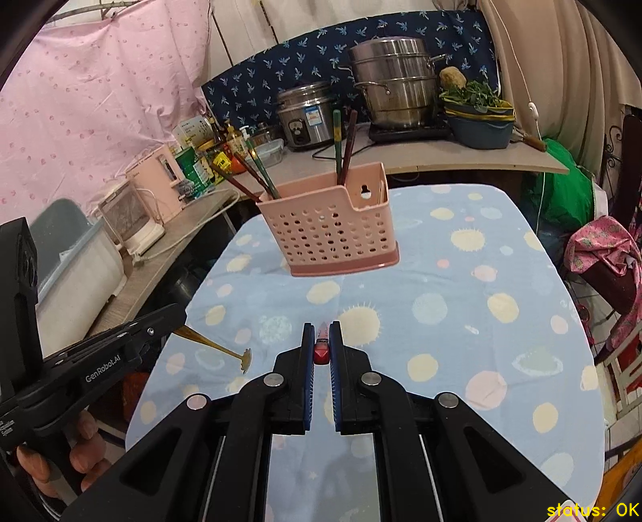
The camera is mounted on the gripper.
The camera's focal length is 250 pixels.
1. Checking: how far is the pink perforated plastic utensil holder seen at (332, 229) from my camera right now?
34.9 cm
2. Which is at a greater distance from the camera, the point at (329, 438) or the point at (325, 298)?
the point at (325, 298)
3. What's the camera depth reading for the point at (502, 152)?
53.0 cm
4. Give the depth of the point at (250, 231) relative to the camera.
62.1 cm
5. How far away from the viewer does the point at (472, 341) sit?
24.5 cm
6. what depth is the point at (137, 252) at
58.0 cm
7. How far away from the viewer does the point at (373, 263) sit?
38.2 cm
